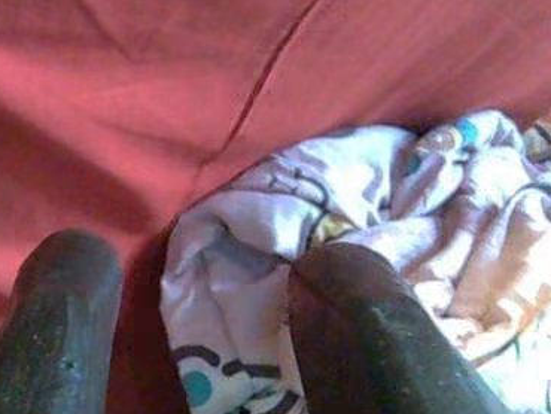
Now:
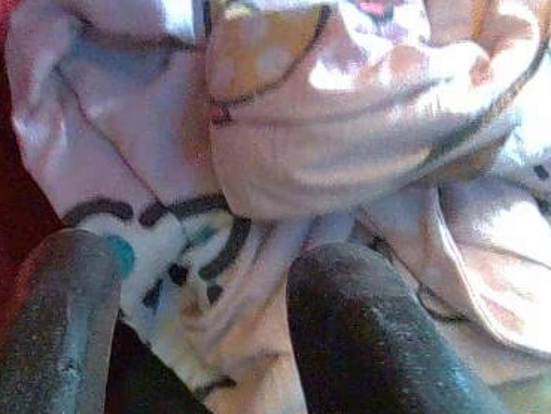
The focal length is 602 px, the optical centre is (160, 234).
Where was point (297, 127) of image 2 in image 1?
hidden
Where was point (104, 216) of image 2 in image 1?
[199, 359]
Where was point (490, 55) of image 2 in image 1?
[479, 332]
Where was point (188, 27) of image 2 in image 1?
[292, 250]
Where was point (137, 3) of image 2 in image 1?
[261, 229]
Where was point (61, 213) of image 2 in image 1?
[173, 349]
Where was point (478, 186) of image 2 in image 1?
out of view
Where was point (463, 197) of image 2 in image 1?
out of view
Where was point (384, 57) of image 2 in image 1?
hidden
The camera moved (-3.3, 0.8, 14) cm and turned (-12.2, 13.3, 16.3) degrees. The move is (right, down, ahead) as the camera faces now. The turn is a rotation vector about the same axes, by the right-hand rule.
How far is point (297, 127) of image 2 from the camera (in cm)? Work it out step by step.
In image 1: hidden, so can't triangulate
Depth by eye ≈ 21.9 cm
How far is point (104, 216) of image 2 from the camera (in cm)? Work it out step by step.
In image 1: (199, 359)
Lens distortion: small
Corrected for the turn = (199, 359) rotated by (12.2, -13.3, -16.3) degrees = (75, 235)
Parallax in x = 75 - 104 = -29 px
Pixels from centre = 75 - 160 = -85 px
Depth = (focal length · move right - pixels from centre · move ahead) / parallax = (602 · (-3.3) - (-85) · 14) / (-29) = (-1986.6 - (-1190)) / (-29) = -796.6 / (-29) = 27.5 cm
